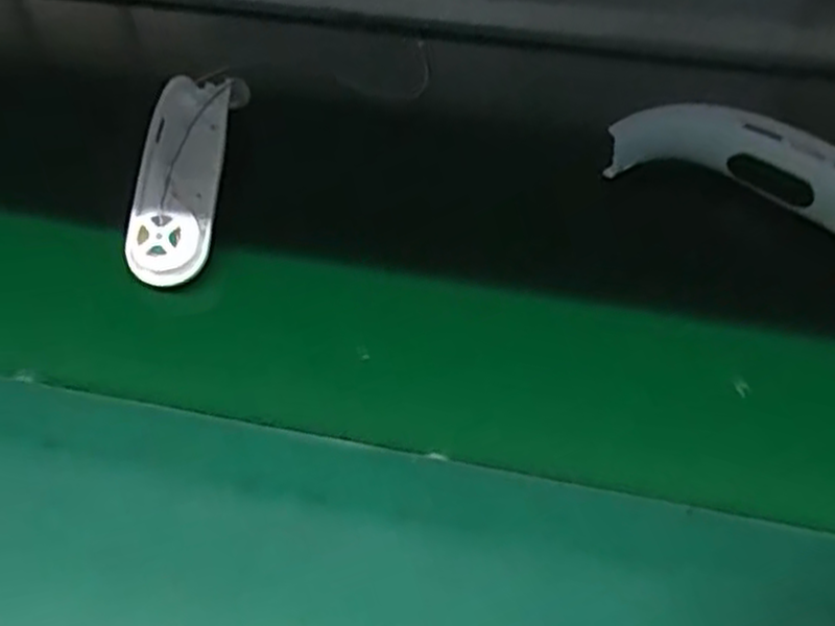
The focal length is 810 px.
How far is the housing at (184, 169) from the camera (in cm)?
53.6
